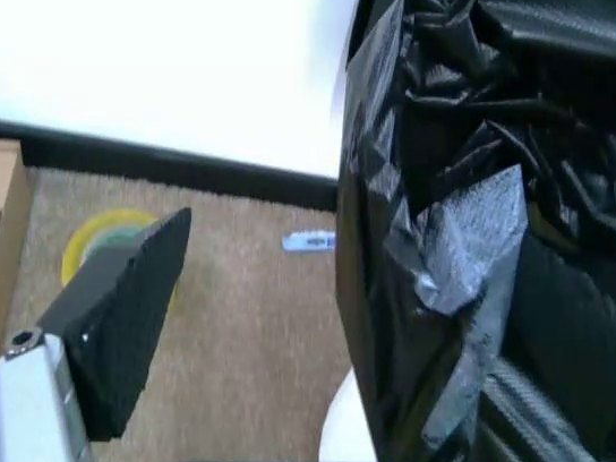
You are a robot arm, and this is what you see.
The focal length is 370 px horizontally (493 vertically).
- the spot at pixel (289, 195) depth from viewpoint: 574mm
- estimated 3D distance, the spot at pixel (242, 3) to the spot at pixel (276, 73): 75mm
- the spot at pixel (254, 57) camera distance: 410mm
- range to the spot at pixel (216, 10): 368mm
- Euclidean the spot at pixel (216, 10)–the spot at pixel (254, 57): 57mm
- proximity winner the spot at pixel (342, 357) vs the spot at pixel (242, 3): the spot at pixel (242, 3)
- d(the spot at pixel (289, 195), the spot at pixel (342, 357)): 201mm
